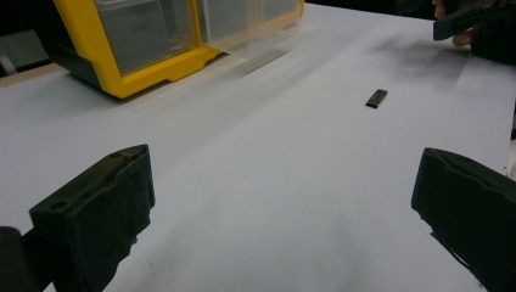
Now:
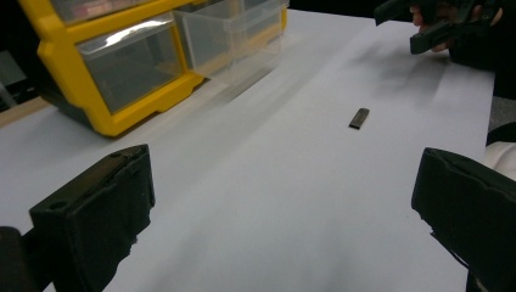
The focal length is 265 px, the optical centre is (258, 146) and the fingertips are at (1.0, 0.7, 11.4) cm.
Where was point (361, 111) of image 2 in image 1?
[379, 92]
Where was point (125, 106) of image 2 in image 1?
[136, 69]
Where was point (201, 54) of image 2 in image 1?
[217, 30]
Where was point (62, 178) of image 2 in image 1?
[64, 134]
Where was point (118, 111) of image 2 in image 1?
[128, 73]
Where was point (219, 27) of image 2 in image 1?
[237, 6]
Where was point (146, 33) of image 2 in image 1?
out of view
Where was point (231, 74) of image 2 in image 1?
[248, 51]
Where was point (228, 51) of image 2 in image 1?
[246, 30]
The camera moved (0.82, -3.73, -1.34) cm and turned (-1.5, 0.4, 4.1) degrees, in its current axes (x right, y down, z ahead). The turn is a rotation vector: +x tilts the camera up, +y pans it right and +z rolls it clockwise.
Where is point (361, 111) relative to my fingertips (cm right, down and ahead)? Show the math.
Match in image 1: (379, 92)
Lens distortion: small
With the camera's turn undone = (379, 92) rotated by (1.5, -0.4, -4.1) degrees = (373, 76)
Shift in y = 76 - 111 = -35 px
Pixels from centre = 76 - 146 = -70 px
Depth = (focal length * move down - pixels from centre * move ahead) / shift = (265 * (-3.73) - (-70) * (-1.34)) / (-35) = (-988.45 - 93.8) / (-35) = -1082.25 / (-35) = 30.9 cm
Right of the camera = (x - centre x) * depth / focal length = (361 - 258) * 30.9 / 265 = 12.0 cm
Down from the camera = (y - centre y) * depth / focal length = (111 - 146) * 30.9 / 265 = -4.1 cm
From the fingertips = (right, down, depth) - fingertips = (12.0, -4.1, 30.9) - (1.0, 0.7, 11.4) = (11.0, -4.8, 19.5) cm
Would the fingertips close on that exact spot? no
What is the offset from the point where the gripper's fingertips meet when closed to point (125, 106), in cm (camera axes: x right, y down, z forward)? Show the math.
Match in image 1: (136, 69)
Lens distortion: small
With the camera's turn undone = (136, 69) rotated by (1.5, -0.4, -4.1) degrees = (127, 70)
Shift in y = 70 - 106 = -36 px
Pixels from centre = 70 - 146 = -76 px
Depth = (focal length * move down - pixels from centre * move ahead) / shift = (265 * (-3.73) - (-76) * (-1.34)) / (-36) = (-988.45 - 101.84) / (-36) = -1090.29 / (-36) = 30.3 cm
Right of the camera = (x - centre x) * depth / focal length = (125 - 258) * 30.3 / 265 = -15.2 cm
Down from the camera = (y - centre y) * depth / focal length = (106 - 146) * 30.3 / 265 = -4.6 cm
From the fingertips = (right, down, depth) - fingertips = (-15.2, -4.6, 30.3) - (1.0, 0.7, 11.4) = (-16.2, -5.3, 18.9) cm
Would the fingertips close on that exact spot? no
